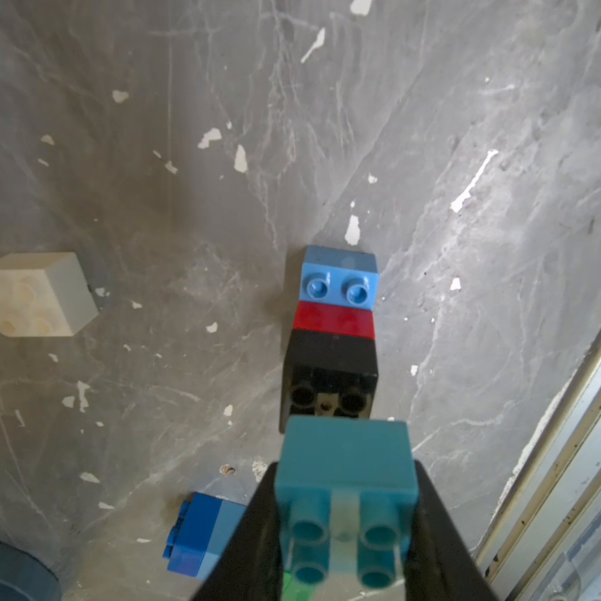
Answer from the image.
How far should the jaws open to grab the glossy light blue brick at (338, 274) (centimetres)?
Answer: 3.1 centimetres.
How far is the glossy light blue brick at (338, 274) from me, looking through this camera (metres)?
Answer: 0.133 metres.
